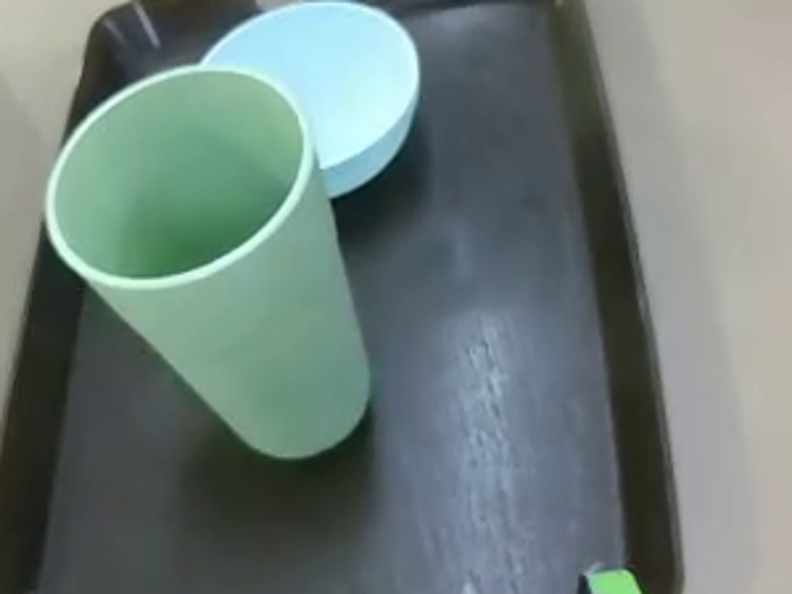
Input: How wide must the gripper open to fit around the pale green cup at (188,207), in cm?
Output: Something like 7.5 cm.
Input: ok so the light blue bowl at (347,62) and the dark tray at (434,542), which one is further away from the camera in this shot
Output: I'd go with the light blue bowl.
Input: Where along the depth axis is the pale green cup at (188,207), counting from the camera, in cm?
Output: 35.6 cm from the camera.
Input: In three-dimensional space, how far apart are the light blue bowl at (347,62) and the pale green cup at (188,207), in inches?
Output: Around 5.5 in, point to point.
